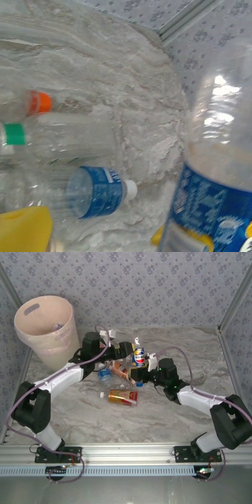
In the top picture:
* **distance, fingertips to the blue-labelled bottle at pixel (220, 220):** 1.4 inches.
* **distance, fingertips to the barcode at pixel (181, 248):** 1.8 inches.
